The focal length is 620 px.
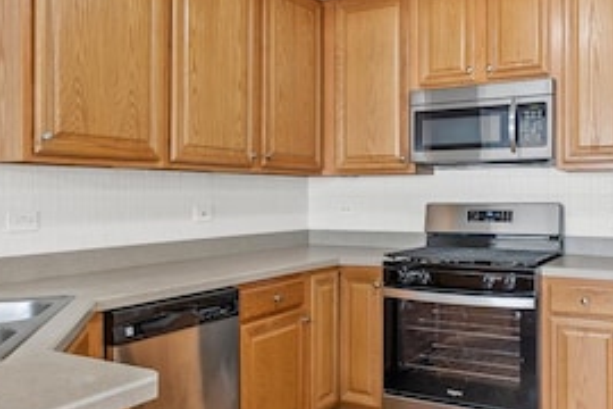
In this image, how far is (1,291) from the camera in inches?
87.5

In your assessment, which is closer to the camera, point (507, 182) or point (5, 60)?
point (5, 60)

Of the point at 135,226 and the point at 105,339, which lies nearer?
the point at 105,339

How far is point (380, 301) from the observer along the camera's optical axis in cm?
308

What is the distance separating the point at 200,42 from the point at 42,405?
2065 mm

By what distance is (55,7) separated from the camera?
87.0 inches

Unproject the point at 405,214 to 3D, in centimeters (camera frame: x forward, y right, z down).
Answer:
(368, 61, 6)

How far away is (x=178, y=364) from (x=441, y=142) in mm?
1734

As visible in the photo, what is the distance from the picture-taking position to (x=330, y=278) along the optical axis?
10.4ft

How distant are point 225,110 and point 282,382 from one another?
1278mm

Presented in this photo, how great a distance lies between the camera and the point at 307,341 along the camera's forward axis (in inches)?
119

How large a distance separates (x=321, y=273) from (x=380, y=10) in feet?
4.96

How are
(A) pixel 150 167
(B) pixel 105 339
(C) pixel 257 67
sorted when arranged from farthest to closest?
1. (C) pixel 257 67
2. (A) pixel 150 167
3. (B) pixel 105 339

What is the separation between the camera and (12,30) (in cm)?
216

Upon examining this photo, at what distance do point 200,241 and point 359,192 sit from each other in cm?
110

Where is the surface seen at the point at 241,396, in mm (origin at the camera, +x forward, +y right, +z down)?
(2608, -250, 783)

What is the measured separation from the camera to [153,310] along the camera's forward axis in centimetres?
220

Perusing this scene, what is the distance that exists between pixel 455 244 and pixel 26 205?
7.03 ft

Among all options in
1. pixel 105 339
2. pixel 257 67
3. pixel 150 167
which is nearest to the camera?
pixel 105 339

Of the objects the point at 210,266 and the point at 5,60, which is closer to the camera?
the point at 5,60

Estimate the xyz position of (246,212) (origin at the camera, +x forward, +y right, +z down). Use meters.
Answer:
(3.56, -0.32, 0.04)

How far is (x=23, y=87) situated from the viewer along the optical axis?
2.15 metres

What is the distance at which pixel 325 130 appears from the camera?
363cm
